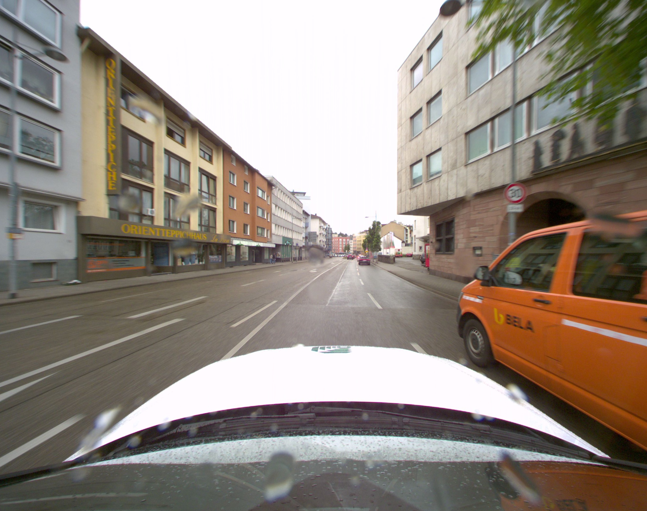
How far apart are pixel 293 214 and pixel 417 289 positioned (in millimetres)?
45678

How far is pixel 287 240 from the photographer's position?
49.8 metres

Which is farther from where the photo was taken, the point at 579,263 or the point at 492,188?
the point at 492,188

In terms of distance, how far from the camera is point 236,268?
92.0ft

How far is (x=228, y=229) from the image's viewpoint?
26980 mm

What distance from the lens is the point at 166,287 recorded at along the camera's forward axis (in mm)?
12312

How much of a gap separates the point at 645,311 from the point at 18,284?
17.5 meters

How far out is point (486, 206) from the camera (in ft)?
37.6

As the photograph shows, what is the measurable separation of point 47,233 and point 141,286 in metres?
4.38

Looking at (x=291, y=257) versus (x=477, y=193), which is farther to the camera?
(x=291, y=257)

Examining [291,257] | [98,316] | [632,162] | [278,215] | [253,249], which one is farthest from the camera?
[291,257]

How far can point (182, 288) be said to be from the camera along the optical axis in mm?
11583

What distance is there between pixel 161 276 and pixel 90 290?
6688 mm

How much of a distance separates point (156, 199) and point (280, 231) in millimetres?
28311

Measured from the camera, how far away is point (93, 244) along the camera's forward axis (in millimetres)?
13224

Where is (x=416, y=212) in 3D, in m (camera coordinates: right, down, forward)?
(6.37, -2.96, 17.39)

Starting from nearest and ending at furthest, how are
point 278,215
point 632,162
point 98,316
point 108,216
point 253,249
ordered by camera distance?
point 98,316, point 632,162, point 108,216, point 253,249, point 278,215

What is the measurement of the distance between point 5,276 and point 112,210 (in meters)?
5.76

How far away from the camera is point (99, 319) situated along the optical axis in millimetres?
5954

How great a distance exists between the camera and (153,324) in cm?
553

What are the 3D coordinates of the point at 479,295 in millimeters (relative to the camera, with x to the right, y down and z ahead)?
(2172, 581, 3481)

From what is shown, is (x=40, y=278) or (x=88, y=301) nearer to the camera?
(x=88, y=301)

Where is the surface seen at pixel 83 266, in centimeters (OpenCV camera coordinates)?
(-1276, 65, 1263)
